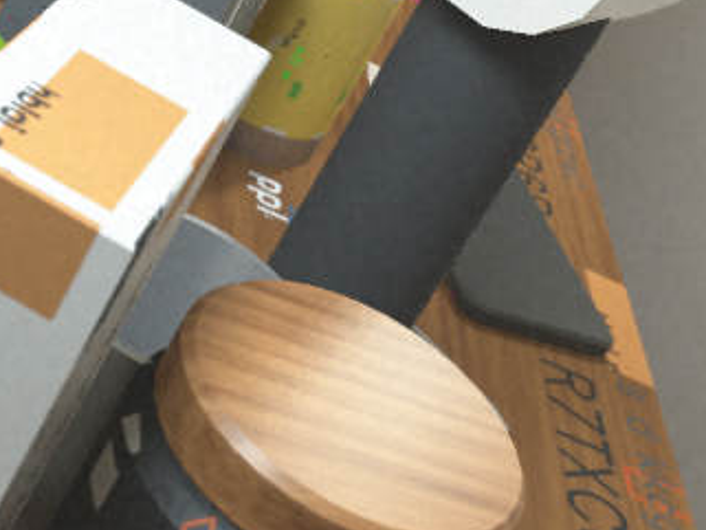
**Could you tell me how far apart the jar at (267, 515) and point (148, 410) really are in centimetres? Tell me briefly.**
Looks like 3.5 cm.

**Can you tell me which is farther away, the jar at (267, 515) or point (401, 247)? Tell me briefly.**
Looks like point (401, 247).

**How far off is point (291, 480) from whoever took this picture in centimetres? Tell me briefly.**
Point (291, 480) sits about 29.5 cm away.

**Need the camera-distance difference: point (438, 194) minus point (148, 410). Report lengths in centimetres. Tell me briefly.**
17.0 cm behind.

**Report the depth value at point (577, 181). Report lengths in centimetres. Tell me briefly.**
Roughly 87.6 cm from the viewpoint.

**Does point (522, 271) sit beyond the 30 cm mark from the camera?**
Yes

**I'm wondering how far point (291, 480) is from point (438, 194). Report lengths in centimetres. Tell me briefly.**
~20.4 cm

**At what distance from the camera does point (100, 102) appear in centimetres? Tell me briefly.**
Approximately 28.0 cm.

